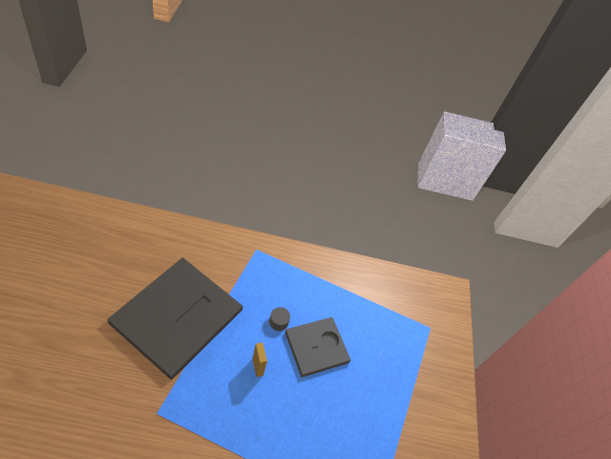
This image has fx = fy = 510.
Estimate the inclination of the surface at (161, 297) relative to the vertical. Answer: About 90°.
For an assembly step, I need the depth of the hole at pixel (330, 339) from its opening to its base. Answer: About 9 mm.
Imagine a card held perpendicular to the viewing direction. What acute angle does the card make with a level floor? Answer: About 38°.
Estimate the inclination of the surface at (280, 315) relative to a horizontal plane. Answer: About 0°.
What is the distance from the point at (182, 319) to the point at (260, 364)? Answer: About 174 mm.
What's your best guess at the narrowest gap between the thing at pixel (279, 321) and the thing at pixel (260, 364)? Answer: About 62 mm.
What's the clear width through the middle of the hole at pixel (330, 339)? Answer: About 34 mm.
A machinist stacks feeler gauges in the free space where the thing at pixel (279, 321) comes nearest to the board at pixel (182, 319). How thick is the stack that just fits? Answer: About 54 mm.
